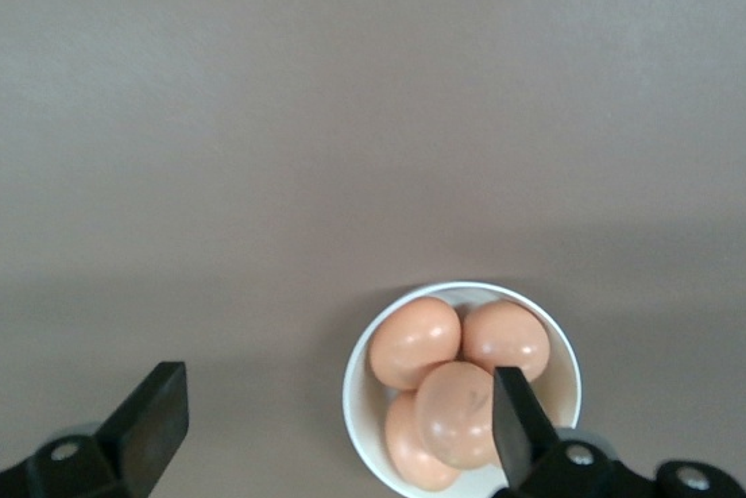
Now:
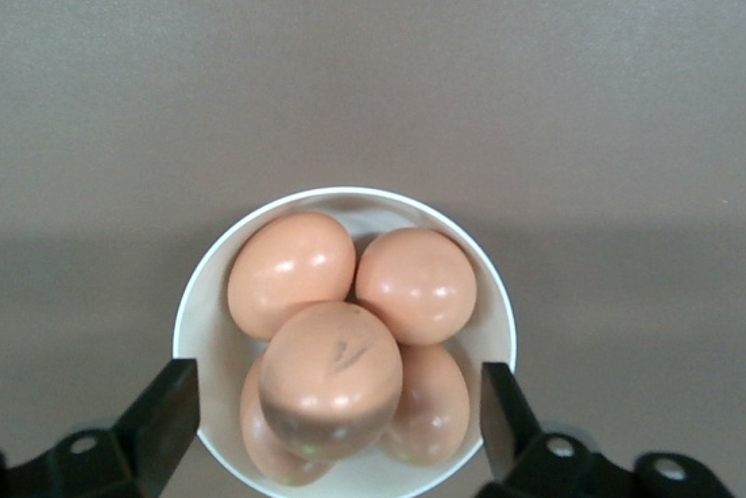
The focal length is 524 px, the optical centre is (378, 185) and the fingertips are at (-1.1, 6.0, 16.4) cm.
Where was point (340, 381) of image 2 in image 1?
[475, 418]
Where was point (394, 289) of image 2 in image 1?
[492, 349]
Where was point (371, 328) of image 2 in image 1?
[485, 379]
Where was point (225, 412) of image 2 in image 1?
[377, 440]
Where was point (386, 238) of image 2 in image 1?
[480, 310]
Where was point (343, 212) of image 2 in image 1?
[445, 291]
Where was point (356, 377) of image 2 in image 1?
[485, 414]
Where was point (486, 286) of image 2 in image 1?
[555, 341]
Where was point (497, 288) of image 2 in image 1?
[562, 341]
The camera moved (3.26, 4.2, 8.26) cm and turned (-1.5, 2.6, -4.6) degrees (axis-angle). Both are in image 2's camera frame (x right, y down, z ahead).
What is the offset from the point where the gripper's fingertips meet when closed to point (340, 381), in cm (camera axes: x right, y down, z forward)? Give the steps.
Match in image 1: (475, 418)
Lens distortion: small
Corrected for the turn = (475, 418) rotated by (1.5, -2.6, 4.6) degrees = (432, 406)
Disparity in x = 432 - 340 = 92 px
Pixels from centre = 432 - 378 = 54 px
Depth = (focal length × move right - pixels from centre × move ahead) / disparity = (524 × 3.26 - 54 × 8.26) / 92 = (1708.24 - 446.04) / 92 = 1262.2 / 92 = 13.7 cm
Right of the camera = (x - centre x) × depth / focal length = (340 - 378) × 13.7 / 524 = -1.0 cm
Down from the camera = (y - centre y) × depth / focal length = (381 - 185) × 13.7 / 524 = 5.1 cm
From the fingertips = (right, down, depth) - fingertips = (-1.0, 5.1, 13.7) - (-1.1, 6.0, 16.4) = (0.1, -0.9, -2.7) cm
Between the fingers? maybe
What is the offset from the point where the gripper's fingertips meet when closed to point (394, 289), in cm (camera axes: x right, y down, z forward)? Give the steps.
Match in image 1: (492, 349)
Lens distortion: small
Corrected for the turn = (492, 349) rotated by (1.5, -2.6, 4.6) degrees = (454, 340)
Disparity in x = 454 - 394 = 60 px
Pixels from centre = 454 - 378 = 76 px
Depth = (focal length × move right - pixels from centre × move ahead) / disparity = (524 × 3.26 - 76 × 8.26) / 60 = (1708.24 - 627.76) / 60 = 1080.48 / 60 = 18.0 cm
Right of the camera = (x - centre x) × depth / focal length = (394 - 378) × 18.0 / 524 = 0.5 cm
Down from the camera = (y - centre y) × depth / focal length = (289 - 185) × 18.0 / 524 = 3.6 cm
From the fingertips = (right, down, depth) - fingertips = (0.5, 3.6, 18.0) - (-1.1, 6.0, 16.4) = (1.6, -2.4, 1.6) cm
Between the fingers? no
